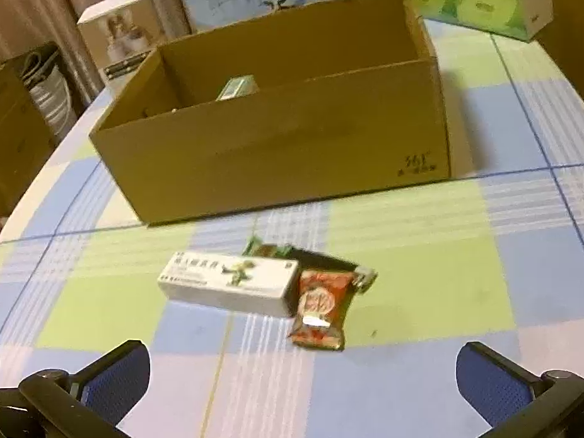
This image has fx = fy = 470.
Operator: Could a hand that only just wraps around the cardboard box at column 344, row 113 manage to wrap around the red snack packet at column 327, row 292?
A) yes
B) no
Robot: A)
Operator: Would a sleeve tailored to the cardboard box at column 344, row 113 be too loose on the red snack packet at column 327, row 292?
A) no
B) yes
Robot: B)
